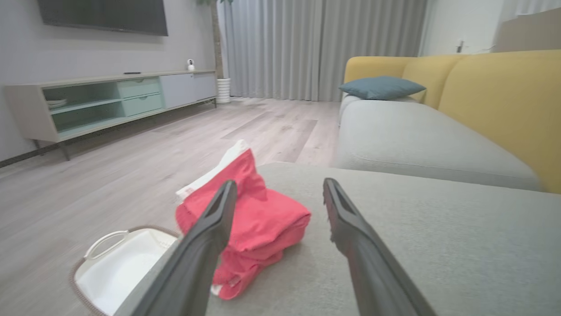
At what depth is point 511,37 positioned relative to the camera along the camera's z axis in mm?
1292

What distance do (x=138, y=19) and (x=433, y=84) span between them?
2.672 m

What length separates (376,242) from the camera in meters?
0.068

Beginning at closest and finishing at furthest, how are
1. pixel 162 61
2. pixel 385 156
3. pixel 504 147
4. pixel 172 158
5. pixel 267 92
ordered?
pixel 385 156 → pixel 504 147 → pixel 172 158 → pixel 162 61 → pixel 267 92

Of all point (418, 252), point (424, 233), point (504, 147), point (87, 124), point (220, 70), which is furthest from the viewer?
point (220, 70)

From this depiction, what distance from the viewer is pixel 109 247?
1.940ft

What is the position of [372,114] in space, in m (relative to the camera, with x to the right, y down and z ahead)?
(0.463, -0.219, 1.112)

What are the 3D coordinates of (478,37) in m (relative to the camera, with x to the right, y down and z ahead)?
(1.510, -0.918, 1.638)

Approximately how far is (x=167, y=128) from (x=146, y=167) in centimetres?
92.8

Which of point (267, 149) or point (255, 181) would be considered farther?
point (267, 149)

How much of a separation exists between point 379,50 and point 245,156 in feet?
12.337

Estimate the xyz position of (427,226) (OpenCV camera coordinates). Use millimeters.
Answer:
(218, 101, 319)

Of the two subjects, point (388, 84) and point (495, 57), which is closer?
point (495, 57)

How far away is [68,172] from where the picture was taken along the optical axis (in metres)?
1.304

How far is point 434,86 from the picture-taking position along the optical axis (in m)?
1.557

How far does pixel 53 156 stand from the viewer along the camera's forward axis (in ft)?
5.093

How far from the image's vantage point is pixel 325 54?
3560 mm

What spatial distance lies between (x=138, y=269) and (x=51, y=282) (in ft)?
1.145

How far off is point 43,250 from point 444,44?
3.322m

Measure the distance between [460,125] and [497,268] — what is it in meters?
0.969

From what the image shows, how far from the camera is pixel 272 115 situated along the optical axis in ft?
9.091

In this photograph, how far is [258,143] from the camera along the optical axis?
5.900 feet

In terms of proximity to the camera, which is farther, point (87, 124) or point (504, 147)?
point (87, 124)
